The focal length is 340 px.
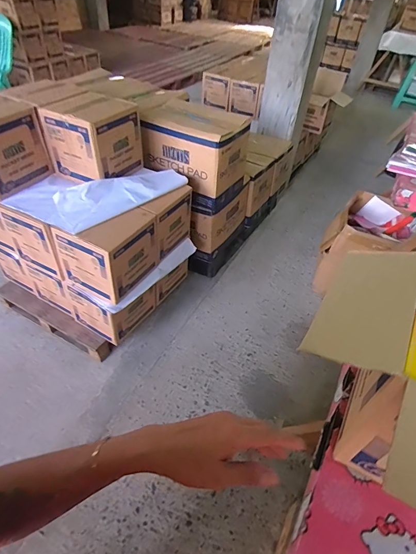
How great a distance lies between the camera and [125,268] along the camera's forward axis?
4.719 feet

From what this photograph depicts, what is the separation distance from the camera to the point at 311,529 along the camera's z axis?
538 millimetres

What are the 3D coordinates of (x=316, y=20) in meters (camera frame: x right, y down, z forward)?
(0.735, -1.734, 2.309)

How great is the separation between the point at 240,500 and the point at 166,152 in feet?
5.495

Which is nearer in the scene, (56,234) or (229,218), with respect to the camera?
(56,234)

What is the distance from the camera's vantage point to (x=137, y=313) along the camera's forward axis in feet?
5.657

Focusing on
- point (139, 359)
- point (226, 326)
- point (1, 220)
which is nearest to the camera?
point (1, 220)

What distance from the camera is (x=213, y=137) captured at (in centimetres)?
168.6

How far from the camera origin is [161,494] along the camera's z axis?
4.406ft

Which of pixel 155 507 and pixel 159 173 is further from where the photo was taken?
pixel 159 173

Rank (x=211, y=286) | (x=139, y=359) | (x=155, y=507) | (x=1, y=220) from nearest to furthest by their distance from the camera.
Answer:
1. (x=155, y=507)
2. (x=1, y=220)
3. (x=139, y=359)
4. (x=211, y=286)

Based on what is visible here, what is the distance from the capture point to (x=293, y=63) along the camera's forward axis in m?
2.450

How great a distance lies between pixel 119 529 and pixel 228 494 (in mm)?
438

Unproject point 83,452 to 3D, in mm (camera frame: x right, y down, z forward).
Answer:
(-135, 190, 361)

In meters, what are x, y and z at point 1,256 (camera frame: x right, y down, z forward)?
(-1.122, -0.113, 1.860)

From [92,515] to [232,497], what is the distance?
1.813 ft

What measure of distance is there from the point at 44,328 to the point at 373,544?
1.828m

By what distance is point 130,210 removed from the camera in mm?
1470

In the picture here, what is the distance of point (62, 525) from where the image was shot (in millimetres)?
1267

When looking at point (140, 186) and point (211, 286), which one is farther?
point (211, 286)

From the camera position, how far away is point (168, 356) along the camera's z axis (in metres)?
1.804

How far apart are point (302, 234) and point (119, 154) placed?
65.51 inches

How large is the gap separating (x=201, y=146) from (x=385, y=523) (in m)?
1.615
